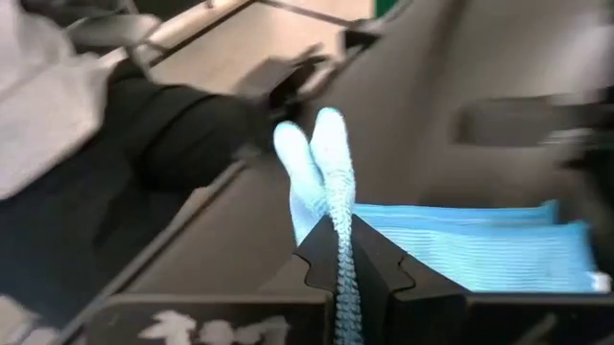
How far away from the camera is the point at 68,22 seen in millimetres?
675

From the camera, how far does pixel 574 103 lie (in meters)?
0.14

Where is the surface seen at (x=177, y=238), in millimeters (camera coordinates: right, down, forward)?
(-83, 41, 197)

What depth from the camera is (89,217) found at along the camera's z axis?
467mm

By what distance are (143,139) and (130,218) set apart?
130 mm

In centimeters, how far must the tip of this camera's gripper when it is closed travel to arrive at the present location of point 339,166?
2.3

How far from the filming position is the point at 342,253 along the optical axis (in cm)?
8.5

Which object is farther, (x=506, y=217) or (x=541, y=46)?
(x=541, y=46)

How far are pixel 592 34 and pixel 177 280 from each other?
1.251 feet

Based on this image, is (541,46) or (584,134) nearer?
(584,134)

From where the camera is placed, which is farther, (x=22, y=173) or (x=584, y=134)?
(x=22, y=173)

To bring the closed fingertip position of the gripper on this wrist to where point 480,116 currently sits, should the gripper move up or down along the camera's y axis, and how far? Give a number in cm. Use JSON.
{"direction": "up", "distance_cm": 4.3}

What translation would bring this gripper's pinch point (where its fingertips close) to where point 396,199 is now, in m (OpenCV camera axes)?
(0.045, -0.002, 0.086)

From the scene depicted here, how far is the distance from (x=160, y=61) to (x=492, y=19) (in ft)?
6.33

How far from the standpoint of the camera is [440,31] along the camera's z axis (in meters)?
0.29

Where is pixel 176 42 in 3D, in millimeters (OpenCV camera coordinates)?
(-823, -820, 1926)

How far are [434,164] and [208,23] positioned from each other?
2.19 m

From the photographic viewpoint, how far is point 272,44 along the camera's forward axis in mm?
1787

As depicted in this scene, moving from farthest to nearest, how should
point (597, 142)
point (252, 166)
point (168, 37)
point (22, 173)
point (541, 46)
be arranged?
1. point (168, 37)
2. point (22, 173)
3. point (541, 46)
4. point (252, 166)
5. point (597, 142)

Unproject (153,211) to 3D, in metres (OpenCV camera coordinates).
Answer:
(-0.253, 0.061, 0.506)

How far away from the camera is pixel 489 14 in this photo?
0.986ft

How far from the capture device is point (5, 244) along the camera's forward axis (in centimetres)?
45.5

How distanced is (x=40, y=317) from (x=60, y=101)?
1.194 feet

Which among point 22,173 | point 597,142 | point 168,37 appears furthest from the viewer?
point 168,37

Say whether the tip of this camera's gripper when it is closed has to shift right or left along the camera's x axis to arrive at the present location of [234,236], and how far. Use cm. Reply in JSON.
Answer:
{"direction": "left", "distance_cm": 5.6}

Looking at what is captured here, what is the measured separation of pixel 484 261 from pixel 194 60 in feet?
6.31

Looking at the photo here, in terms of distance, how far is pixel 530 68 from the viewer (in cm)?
25.1
